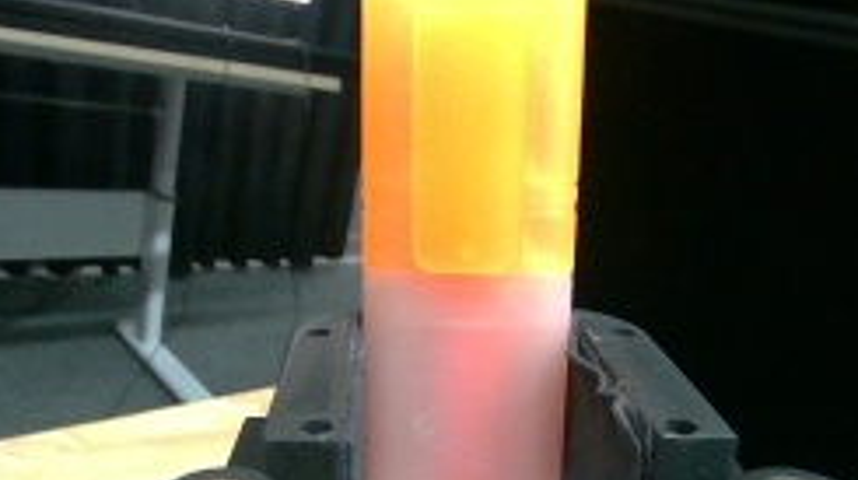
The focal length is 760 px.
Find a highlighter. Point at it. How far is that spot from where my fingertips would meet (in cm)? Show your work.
Where the fingertips would meet: at (456, 402), depth ≈ 11.4 cm
Highlighter: at (471, 22), depth ≈ 7.3 cm
Forward = object depth - fingertip depth = 7.3 - 11.4 = -4.1 cm
Right of the fingertips ≈ -0.2 cm
Down from the fingertips ≈ -3.9 cm
Distance = sqrt(forward^2 + right^2 + down^2) = sqrt((-4.1)^2 + (-0.2)^2 + (-3.9)^2) = 5.7 cm
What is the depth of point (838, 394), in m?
0.938
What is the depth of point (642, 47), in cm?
118.3
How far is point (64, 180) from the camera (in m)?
1.722
